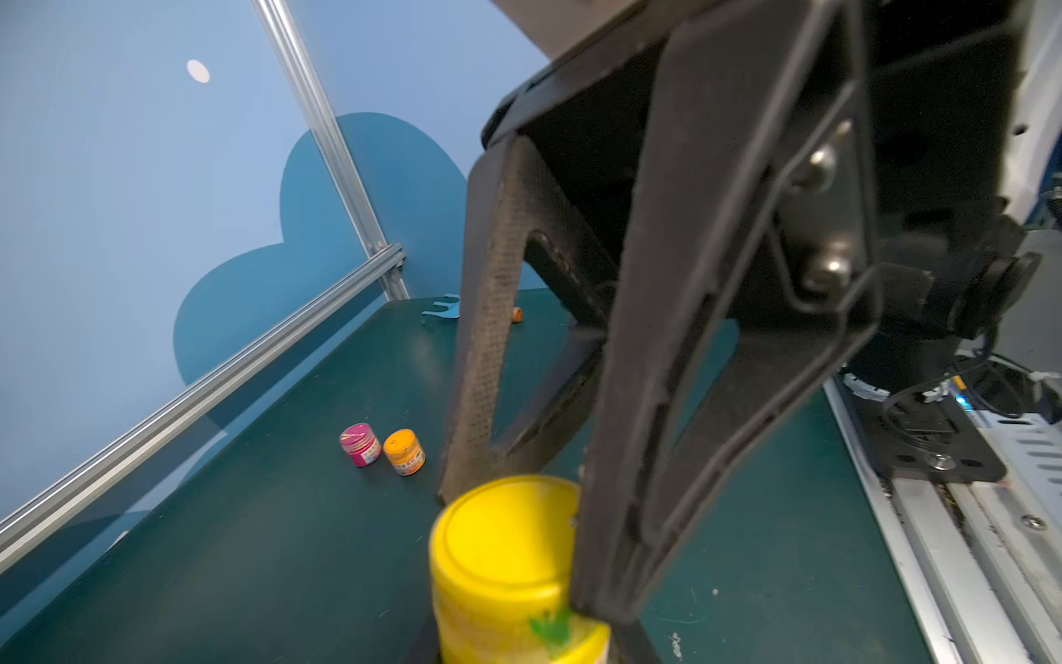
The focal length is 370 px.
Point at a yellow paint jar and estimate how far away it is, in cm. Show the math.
Location: (404, 450)
Endpoints: (393, 433), (416, 470)
Span in the image = sqrt((416 - 393)**2 + (470 - 433)**2) = 44 px
Actual span ~ 4.2 cm
Depth = focal length * actual span / span in the image = 370 * 4.2 / 44 = 35.3 cm
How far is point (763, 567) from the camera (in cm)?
24.9
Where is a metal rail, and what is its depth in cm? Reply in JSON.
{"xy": [123, 462], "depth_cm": 39.2}
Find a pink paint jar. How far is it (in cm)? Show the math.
Location: (359, 441)
Endpoints: (350, 427), (371, 462)
Span in the image = sqrt((371 - 350)**2 + (462 - 427)**2) = 41 px
Actual span ~ 4.2 cm
Depth = focal length * actual span / span in the image = 370 * 4.2 / 41 = 37.9 cm
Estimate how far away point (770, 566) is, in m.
0.249
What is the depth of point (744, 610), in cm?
23.3
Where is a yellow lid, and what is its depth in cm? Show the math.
Location: (503, 535)
Endpoints: (494, 620), (508, 477)
Span in the image = sqrt((508 - 494)**2 + (620 - 477)**2) = 144 px
Actual span ~ 2.5 cm
Depth = focal length * actual span / span in the image = 370 * 2.5 / 144 = 6.4 cm
